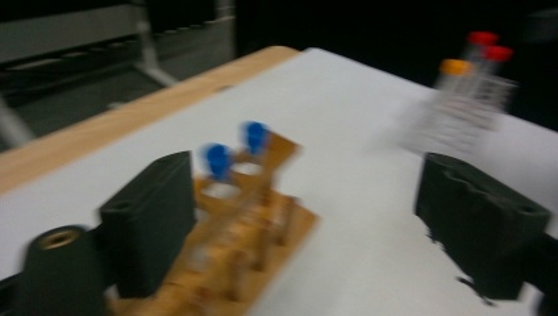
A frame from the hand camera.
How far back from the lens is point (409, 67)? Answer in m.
The distance from the camera to point (409, 67) is 1.002 m.
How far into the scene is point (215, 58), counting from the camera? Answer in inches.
The z-distance from the camera to point (215, 58) is 79.4 in.
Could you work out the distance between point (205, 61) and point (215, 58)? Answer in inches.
Point (205, 61) and point (215, 58) sit about 3.2 in from each other.
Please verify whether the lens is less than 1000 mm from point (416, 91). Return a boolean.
true
